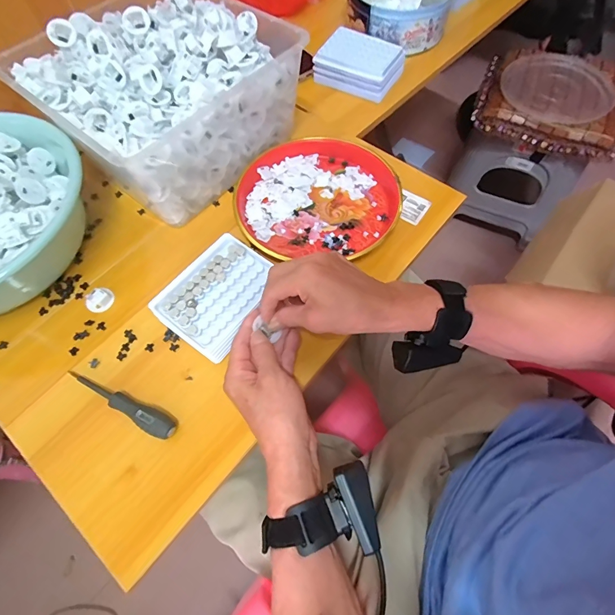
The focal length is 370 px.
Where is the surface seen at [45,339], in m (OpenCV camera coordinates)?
(-0.306, 0.037, 0.433)

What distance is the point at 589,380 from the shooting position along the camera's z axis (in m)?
0.416

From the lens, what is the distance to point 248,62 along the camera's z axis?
465mm

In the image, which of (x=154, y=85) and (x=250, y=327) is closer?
(x=250, y=327)

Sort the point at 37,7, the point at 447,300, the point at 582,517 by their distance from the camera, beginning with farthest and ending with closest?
the point at 37,7 > the point at 447,300 > the point at 582,517

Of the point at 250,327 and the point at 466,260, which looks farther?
the point at 466,260

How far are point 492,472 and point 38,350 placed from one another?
50.1 cm

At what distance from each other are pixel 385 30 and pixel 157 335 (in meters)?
0.607

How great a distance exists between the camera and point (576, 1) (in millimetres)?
1222

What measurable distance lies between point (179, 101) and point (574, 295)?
19.44 inches

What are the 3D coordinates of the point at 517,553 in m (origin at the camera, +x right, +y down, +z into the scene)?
(0.158, 0.185, 0.279)

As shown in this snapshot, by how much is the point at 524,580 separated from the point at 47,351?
0.503 m

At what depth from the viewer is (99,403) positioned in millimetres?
397

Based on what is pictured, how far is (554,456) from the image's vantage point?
33.7 centimetres

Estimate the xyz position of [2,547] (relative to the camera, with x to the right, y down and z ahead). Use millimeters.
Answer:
(-642, 504, 781)

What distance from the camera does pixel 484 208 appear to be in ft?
3.185

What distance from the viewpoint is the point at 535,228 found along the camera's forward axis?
95.5 cm

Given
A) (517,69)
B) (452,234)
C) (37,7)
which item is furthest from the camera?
(452,234)

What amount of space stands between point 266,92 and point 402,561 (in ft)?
1.785

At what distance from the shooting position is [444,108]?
1.277 metres

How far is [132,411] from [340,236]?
31.9 centimetres

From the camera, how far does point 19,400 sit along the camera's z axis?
39.5cm

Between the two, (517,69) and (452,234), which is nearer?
(517,69)
